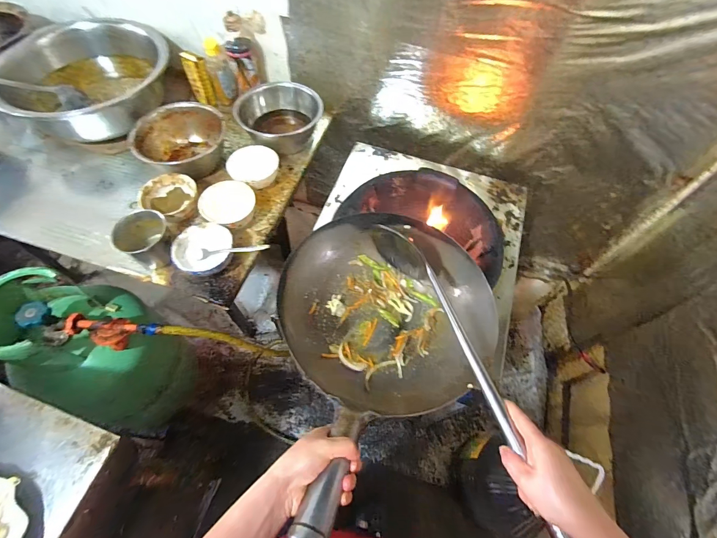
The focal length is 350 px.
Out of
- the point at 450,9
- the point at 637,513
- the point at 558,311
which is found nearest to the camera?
the point at 450,9

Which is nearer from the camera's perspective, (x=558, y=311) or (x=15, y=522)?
(x=15, y=522)

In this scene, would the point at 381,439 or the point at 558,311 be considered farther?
the point at 558,311

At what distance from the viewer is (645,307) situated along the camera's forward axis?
0.905 metres

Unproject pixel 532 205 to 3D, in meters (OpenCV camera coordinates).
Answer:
(0.499, -0.184, 1.011)

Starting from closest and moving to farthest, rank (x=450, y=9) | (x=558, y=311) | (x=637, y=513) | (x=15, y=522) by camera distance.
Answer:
(x=15, y=522) → (x=450, y=9) → (x=637, y=513) → (x=558, y=311)

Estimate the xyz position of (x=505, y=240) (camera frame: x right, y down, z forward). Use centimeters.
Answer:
(34.4, -6.6, 82.0)

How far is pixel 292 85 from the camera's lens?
32.93 inches

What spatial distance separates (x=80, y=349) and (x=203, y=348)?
537 millimetres

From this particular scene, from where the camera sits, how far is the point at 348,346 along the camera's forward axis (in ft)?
1.915

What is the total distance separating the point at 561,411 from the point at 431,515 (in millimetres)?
537

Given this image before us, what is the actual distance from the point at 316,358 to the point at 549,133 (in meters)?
0.717

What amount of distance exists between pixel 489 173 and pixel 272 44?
63.7 centimetres

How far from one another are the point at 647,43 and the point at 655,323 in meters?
0.623

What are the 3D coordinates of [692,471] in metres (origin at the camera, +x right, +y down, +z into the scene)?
(0.621, 0.376, 0.654)

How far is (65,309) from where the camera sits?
80.5 cm

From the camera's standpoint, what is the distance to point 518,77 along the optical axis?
2.362 ft

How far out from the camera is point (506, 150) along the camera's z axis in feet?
2.887

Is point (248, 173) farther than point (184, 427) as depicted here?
No

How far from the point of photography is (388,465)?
45.86 inches

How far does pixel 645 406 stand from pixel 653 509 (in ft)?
0.696

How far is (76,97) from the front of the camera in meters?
0.830

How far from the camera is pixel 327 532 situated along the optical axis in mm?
339
